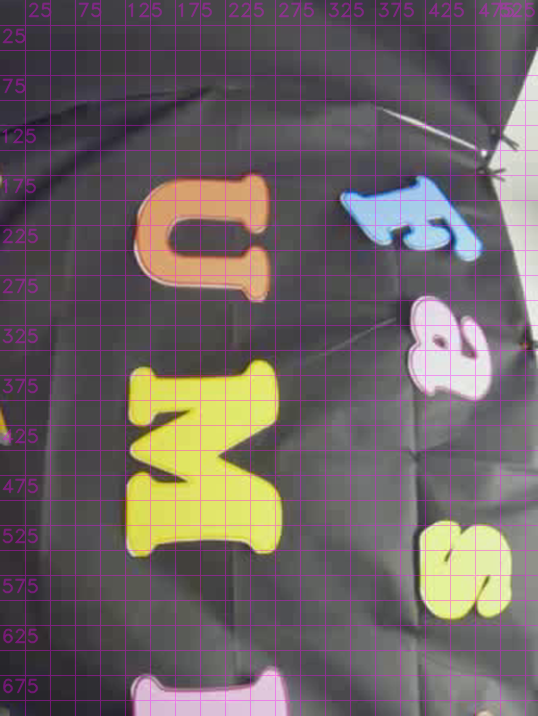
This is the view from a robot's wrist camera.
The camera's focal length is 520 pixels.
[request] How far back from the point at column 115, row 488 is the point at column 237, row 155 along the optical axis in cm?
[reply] 35.3
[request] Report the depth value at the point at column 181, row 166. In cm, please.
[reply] 116.1
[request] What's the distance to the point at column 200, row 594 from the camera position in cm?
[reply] 80.5
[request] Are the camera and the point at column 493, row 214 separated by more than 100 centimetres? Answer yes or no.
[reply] Yes
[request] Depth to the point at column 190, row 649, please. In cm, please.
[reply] 75.3
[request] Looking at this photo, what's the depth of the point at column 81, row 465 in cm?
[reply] 85.6
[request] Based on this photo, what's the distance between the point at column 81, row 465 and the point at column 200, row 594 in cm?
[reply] 33.7
